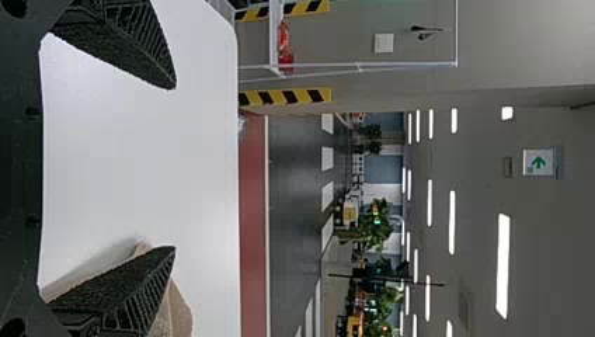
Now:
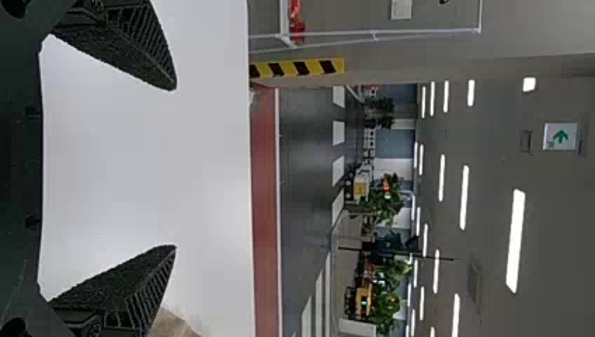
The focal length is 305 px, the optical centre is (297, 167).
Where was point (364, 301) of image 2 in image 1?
[355, 330]
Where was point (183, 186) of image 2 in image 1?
[172, 212]
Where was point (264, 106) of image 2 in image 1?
[254, 132]
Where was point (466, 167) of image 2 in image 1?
[453, 192]
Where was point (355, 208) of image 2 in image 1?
[345, 234]
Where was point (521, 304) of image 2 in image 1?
[512, 329]
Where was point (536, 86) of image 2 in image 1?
[514, 115]
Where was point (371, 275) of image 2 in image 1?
[362, 303]
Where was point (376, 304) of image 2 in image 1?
[368, 333]
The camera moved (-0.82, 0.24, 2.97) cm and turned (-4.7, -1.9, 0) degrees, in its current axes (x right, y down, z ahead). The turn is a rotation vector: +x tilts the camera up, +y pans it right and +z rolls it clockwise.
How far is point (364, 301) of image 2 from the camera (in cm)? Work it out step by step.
In image 1: (355, 330)
Lens distortion: small
Without the rotation = (355, 330) rotated by (4.7, 1.9, 0) degrees = (363, 300)
Disparity in x = 363 - 364 = -1 px, too small to triangulate
Depth ≈ 873.6 cm
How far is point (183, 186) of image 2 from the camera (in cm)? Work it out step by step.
In image 1: (172, 212)
Lens distortion: small
Without the rotation = (172, 212) rotated by (4.7, 1.9, 0) degrees = (185, 186)
Disparity in x = 185 - 183 = 2 px, too small to triangulate
Depth ≈ 44.0 cm
